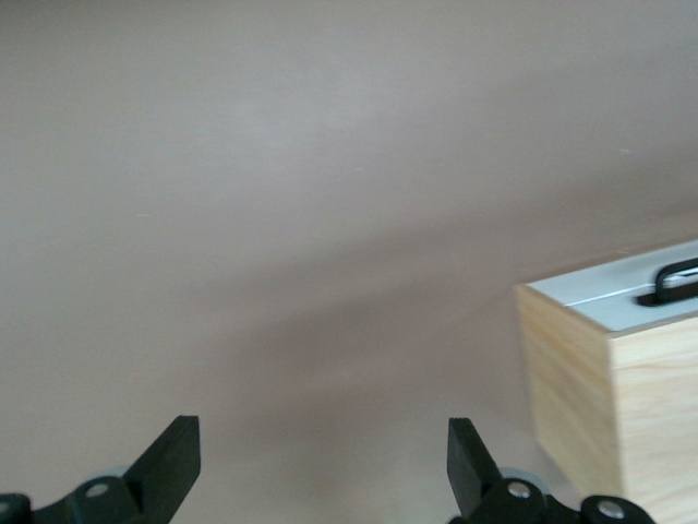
Tell me the distance from the viewpoint to the spot at pixel 649,246. In centimeters, please.
about 59.5 cm
Measured from the camera, is the spot at pixel 371,353 farther than the spot at pixel 635,334?
yep
What's the distance from my viewpoint to the spot at pixel 351,249? In centimeters, please.
about 56.8 cm
I want to know how far the spot at pixel 243,465 is from the camera. In centimeters, please.
about 62.5 cm
From this vantage point, how far off is the spot at pixel 320,200? In centimeters, please.
about 55.0 cm
Between the spot at pixel 51,47 and the spot at pixel 649,246, how far is it? In centimeters, please.
about 81.1 cm
Tell me the distance from the viewpoint to the spot at pixel 51,47. In centimeters, please.
about 48.8 cm
